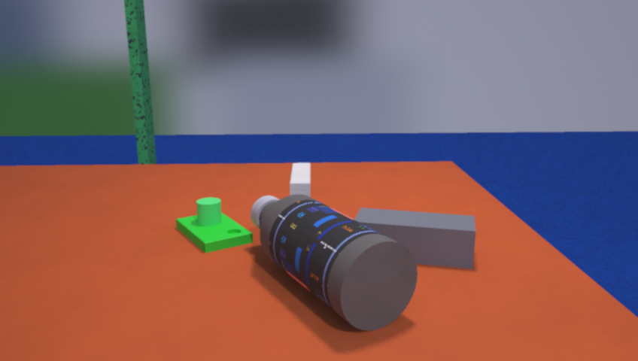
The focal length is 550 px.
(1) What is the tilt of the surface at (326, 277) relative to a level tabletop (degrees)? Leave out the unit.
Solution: 78
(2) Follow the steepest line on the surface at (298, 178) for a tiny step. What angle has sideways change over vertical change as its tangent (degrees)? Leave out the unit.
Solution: 90
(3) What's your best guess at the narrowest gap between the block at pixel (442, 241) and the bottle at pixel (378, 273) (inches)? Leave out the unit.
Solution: 0.7
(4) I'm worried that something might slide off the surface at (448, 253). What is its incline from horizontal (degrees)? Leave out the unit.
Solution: 90
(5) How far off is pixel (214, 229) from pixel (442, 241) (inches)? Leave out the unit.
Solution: 7.8
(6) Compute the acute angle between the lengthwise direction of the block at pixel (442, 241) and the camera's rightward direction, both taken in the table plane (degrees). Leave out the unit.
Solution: 13
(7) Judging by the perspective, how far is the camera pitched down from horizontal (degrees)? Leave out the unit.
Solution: 15
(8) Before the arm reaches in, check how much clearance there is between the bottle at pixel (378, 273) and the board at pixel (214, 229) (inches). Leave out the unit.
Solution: 0.5
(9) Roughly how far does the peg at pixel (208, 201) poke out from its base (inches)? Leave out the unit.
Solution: 0.8
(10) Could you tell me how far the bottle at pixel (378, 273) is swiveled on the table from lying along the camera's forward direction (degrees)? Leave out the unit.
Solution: 30
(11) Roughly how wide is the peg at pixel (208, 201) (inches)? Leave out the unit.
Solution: 0.9
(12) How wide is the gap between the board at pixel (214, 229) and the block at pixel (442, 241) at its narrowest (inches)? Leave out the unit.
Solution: 3.6
